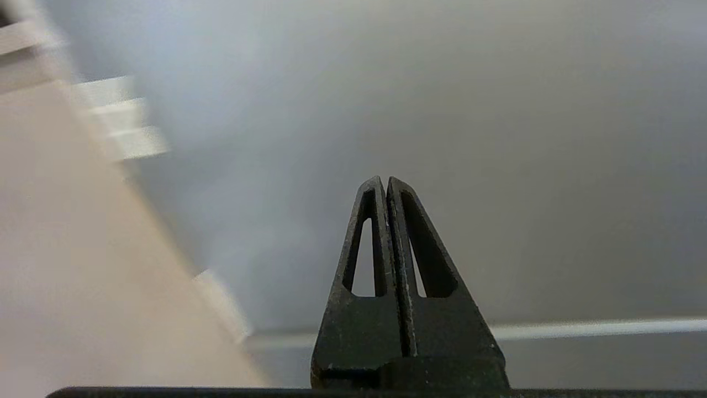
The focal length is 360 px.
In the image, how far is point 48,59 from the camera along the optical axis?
31.4 cm

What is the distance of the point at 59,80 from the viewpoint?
0.32 metres

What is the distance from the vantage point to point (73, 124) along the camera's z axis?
348mm
